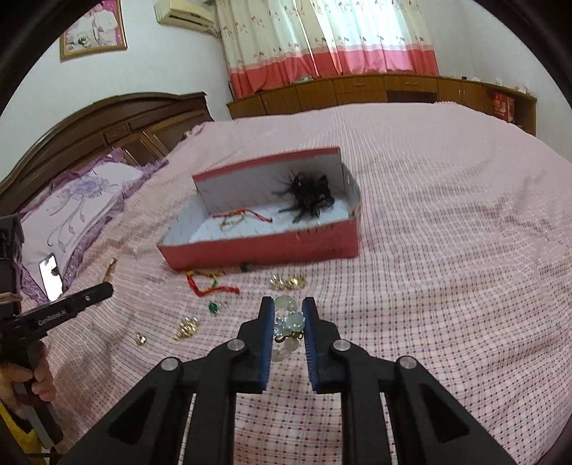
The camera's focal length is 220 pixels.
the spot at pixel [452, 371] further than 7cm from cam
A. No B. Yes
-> B
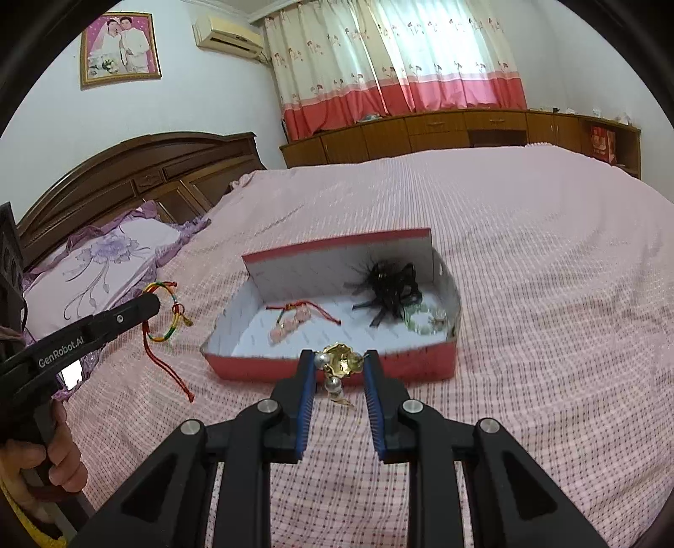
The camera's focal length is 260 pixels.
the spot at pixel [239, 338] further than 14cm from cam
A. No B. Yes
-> B
